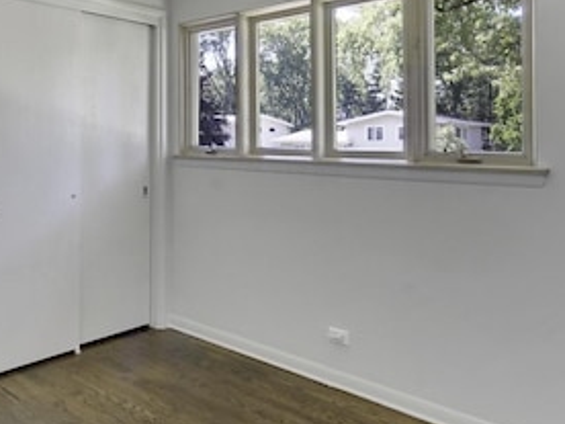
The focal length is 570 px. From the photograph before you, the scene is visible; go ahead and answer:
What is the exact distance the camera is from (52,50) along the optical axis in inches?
123

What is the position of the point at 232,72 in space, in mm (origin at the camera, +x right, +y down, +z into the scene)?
(-343, -923, 3681)

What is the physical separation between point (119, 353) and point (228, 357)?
2.20ft

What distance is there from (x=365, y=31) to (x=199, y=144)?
1430 millimetres

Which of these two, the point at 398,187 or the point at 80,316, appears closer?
the point at 398,187

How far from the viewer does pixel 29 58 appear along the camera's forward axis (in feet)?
9.89

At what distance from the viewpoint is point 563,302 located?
99.8 inches

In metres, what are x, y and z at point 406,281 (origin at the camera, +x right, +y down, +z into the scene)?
(0.57, 0.32, 2.94)

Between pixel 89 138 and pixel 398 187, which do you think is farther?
pixel 89 138

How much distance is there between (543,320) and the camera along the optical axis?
2.59 metres

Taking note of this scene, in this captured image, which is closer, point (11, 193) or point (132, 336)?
point (11, 193)

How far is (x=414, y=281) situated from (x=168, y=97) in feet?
6.70

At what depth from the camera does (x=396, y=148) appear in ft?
9.85

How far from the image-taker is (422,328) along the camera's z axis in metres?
2.91

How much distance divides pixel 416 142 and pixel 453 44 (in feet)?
1.60

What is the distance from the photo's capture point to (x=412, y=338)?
2.94m

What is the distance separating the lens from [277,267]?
3.42m

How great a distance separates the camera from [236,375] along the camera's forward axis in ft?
10.8

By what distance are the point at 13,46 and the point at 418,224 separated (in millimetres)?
2330

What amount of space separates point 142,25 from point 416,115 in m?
1.97

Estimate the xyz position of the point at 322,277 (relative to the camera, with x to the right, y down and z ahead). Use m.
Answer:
(0.19, 0.34, 3.23)
